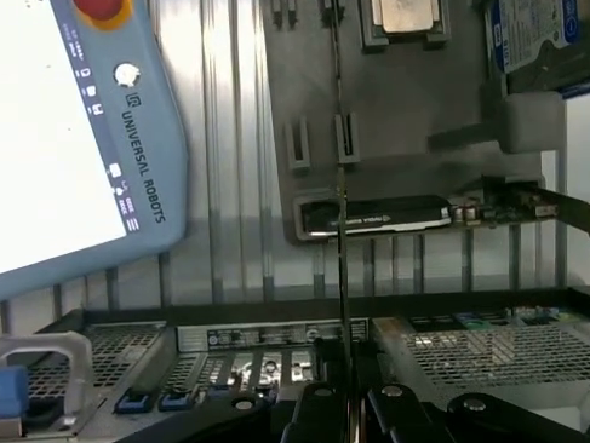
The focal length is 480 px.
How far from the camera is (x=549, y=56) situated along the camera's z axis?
0.265 meters

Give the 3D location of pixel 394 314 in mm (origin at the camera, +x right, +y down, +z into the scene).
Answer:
(76, 70, 361)

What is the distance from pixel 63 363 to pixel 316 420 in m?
0.256

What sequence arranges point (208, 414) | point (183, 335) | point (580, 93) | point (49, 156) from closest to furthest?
1. point (208, 414)
2. point (580, 93)
3. point (49, 156)
4. point (183, 335)

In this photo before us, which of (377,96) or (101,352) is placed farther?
(377,96)

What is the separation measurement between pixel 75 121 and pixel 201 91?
9.0 centimetres

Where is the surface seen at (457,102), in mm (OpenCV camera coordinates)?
(125, -92, 357)

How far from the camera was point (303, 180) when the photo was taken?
14.22 inches

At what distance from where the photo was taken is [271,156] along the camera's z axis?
0.370 metres

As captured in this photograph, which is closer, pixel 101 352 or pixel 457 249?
pixel 101 352

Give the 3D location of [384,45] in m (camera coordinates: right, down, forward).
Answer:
(0.066, -0.130, 0.343)

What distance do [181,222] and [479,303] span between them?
9.15 inches

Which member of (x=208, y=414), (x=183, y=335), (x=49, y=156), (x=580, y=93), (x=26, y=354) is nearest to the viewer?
(x=208, y=414)

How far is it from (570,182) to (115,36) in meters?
0.363

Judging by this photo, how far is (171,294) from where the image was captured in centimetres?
38.0

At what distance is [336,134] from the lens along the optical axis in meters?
0.346

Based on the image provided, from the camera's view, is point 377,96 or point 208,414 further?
point 377,96

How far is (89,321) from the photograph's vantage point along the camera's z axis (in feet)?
1.230

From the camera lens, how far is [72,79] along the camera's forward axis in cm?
33.3

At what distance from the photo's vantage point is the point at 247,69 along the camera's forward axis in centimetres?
36.4

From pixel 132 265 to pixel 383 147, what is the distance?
213 millimetres

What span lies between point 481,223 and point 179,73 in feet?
0.798

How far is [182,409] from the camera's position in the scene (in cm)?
22.9
